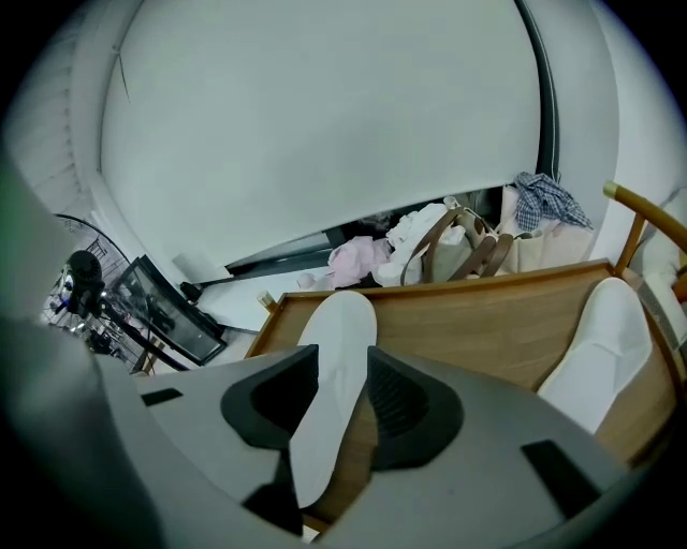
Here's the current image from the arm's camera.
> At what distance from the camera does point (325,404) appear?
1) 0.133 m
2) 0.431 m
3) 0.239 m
1)
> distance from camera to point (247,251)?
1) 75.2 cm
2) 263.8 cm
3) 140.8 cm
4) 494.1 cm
1)
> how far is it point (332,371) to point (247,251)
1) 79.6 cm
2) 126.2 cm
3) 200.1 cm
1)
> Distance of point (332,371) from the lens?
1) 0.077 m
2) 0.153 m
2)
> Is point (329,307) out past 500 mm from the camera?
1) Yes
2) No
2)
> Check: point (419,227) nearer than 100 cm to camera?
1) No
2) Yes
2)
